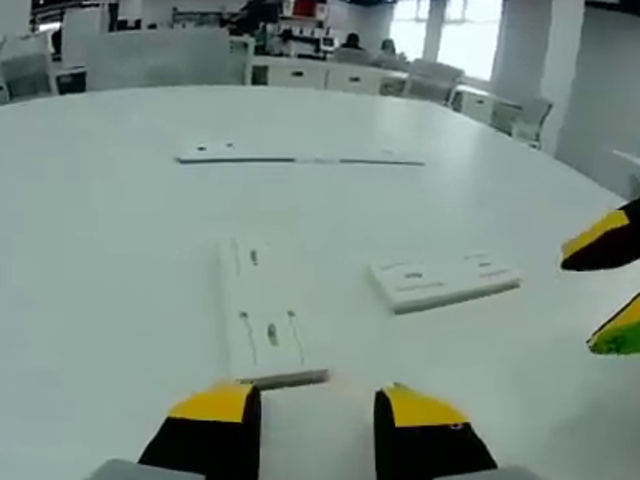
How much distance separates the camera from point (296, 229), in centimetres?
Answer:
That's 24.4 centimetres.
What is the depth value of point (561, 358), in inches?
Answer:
6.1 inches.
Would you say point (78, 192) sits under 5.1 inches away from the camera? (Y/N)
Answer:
N
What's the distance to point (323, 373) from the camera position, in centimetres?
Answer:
That's 14.3 centimetres.
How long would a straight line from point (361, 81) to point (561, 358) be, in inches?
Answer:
They're about 96.3 inches apart.
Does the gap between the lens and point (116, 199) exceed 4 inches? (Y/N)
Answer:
Y
